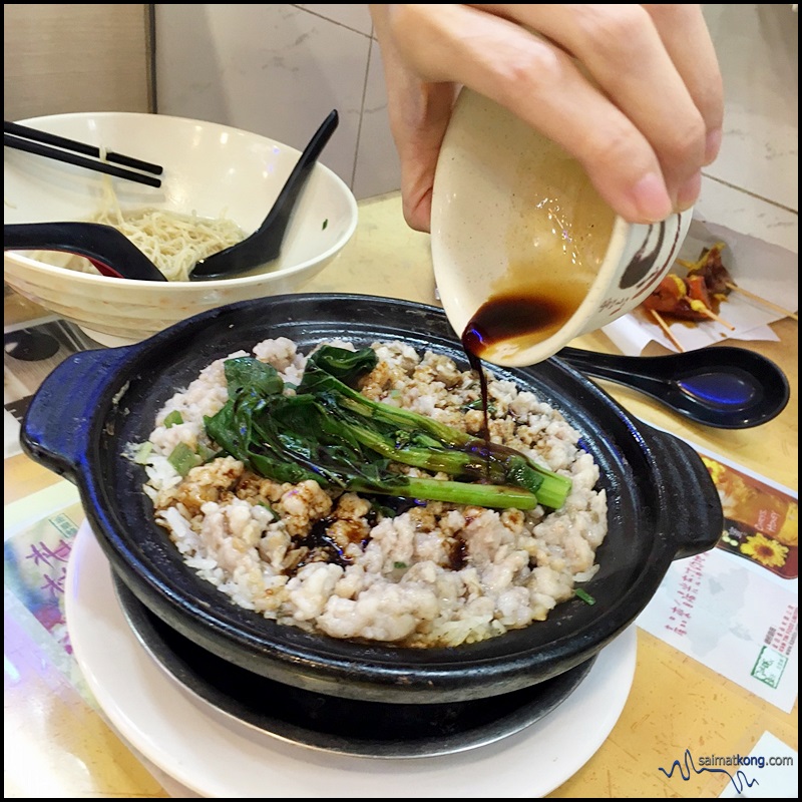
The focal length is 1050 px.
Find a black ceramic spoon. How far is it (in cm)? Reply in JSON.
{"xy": [698, 382], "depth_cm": 54.8}
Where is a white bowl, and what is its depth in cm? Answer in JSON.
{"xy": [533, 240], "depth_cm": 37.3}
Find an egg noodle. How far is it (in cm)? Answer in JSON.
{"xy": [158, 237], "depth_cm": 53.6}
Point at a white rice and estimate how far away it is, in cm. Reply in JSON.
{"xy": [377, 546], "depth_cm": 36.4}
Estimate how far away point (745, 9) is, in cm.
60.8
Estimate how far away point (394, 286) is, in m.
0.61
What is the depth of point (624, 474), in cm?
40.8
